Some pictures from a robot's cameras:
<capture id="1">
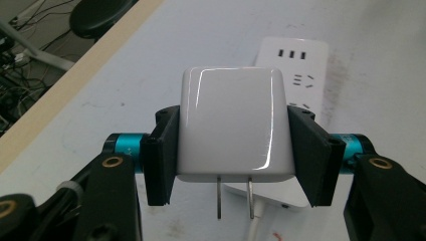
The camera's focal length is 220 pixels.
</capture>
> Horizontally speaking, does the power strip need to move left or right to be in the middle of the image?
left
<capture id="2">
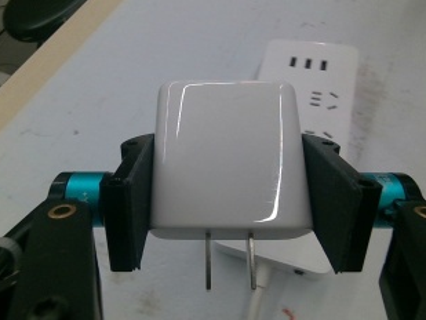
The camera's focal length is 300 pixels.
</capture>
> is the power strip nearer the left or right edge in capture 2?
right
